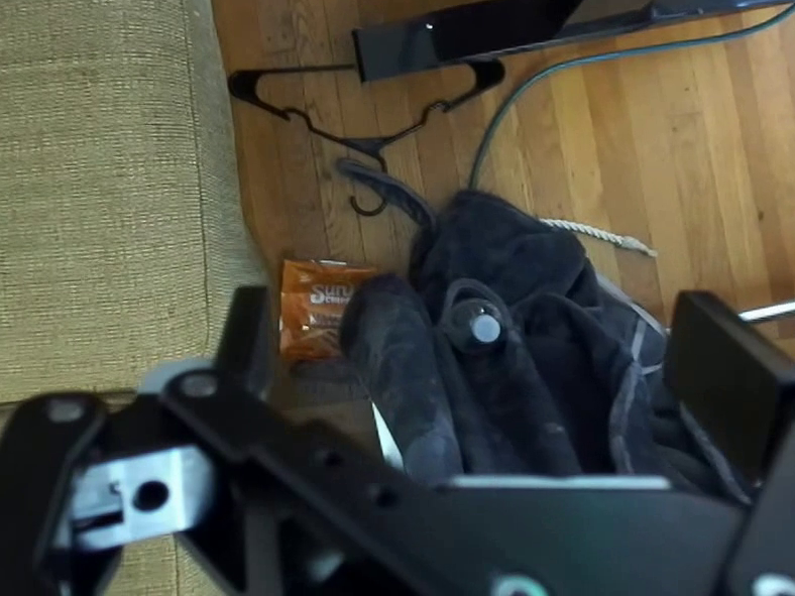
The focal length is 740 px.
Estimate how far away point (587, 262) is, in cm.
100.4
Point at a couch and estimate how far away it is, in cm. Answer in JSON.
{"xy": [51, 254], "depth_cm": 63.7}
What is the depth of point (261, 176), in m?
1.104
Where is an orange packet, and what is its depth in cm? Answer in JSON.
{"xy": [320, 281], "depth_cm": 107.2}
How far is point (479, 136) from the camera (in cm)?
109.5
